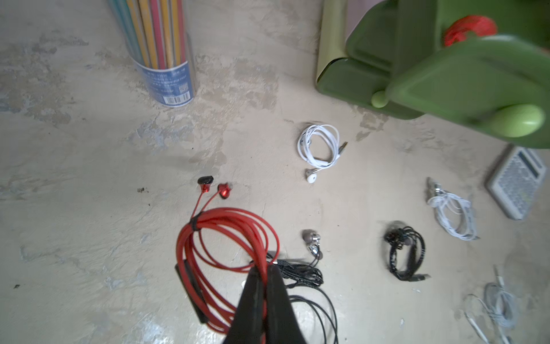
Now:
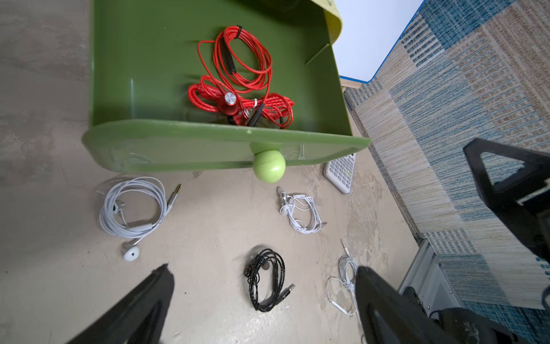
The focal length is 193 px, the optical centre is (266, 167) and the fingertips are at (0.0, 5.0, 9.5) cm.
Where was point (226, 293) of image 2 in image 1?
[367, 244]
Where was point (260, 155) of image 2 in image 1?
[513, 108]
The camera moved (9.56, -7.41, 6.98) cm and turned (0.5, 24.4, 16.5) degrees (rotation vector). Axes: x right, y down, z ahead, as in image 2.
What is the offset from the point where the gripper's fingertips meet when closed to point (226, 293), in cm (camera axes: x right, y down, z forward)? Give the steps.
Same point in image 1: (367, 244)
Lens distortion: small
With the camera's turn undone = (367, 244) rotated by (-0.5, -24.4, -16.5) degrees = (293, 219)
Disparity in y = 219 - 293 = -74 px
Pixels from centre = 219 - 167 = 52 px
Depth = (focal length × move down - pixels from centre × move ahead) / disparity = (193 × (-7.41) - 52 × 6.98) / (-74) = (-1430.13 - 362.96) / (-74) = -1793.09 / (-74) = 24.2 cm
Right of the camera ≈ -5.0 cm
Down from the camera ≈ 14.8 cm
Offset = (right, down, depth) - fingertips = (-5.0, 14.8, 24.2) - (0.0, 5.0, 9.5) = (-5.0, 9.8, 14.7) cm
Is that point where the fingertips would close? no
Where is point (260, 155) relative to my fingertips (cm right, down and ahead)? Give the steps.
Same point in image 1: (513, 108)
Lens distortion: small
With the camera's turn undone = (513, 108) rotated by (-0.5, -24.4, -16.5) degrees = (351, 89)
Disparity in x = 351 - 260 = 91 px
Pixels from centre = 351 - 266 = 85 px
Depth = (focal length × move right - pixels from centre × move ahead) / disparity = (193 × 9.56 - 85 × 6.98) / 91 = (1845.08 - 593.3) / 91 = 1251.78 / 91 = 13.8 cm
Right of the camera = (x - centre x) × depth / focal length = (260 - 266) × 13.8 / 193 = -0.4 cm
Down from the camera = (y - centre y) × depth / focal length = (155 - 167) × 13.8 / 193 = -0.9 cm
Offset = (right, down, depth) - fingertips = (-0.4, -0.9, 13.8) - (0.0, 5.0, 9.5) = (-0.4, -5.9, 4.3) cm
Is that point where the fingertips would close? no
